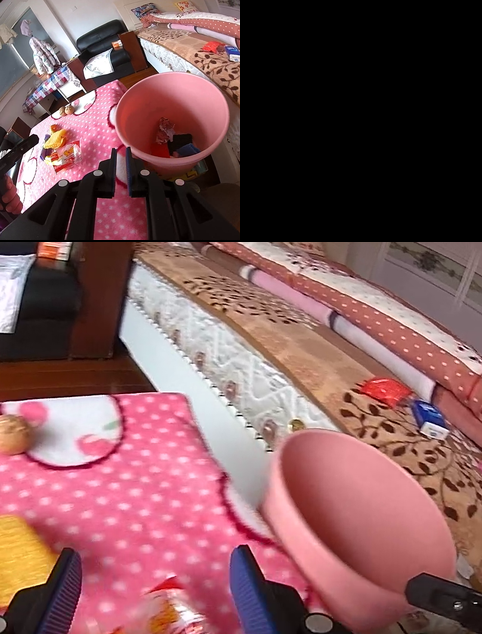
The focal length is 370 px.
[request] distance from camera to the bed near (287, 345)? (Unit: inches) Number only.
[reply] 28.4
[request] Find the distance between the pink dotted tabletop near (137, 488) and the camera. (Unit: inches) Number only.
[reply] 11.2
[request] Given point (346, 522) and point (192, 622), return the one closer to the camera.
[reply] point (192, 622)
